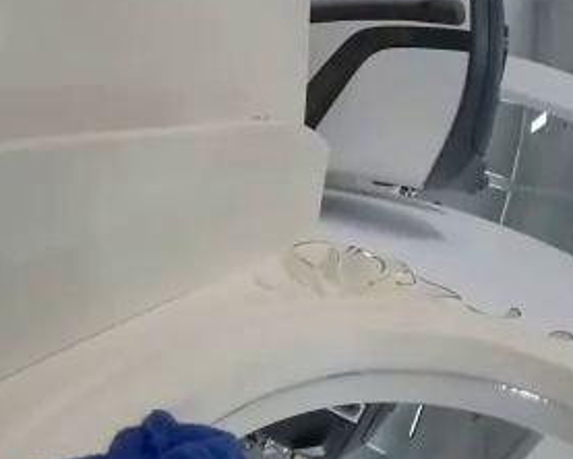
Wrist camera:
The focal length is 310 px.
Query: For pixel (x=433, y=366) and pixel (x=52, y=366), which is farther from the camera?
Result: pixel (x=433, y=366)
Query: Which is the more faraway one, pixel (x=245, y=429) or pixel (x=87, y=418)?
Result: pixel (x=245, y=429)
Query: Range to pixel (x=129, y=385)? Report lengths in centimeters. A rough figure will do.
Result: 13 cm
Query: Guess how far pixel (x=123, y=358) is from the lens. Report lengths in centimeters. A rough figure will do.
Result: 15 cm
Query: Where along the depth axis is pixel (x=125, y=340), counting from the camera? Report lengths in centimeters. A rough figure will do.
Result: 17 cm
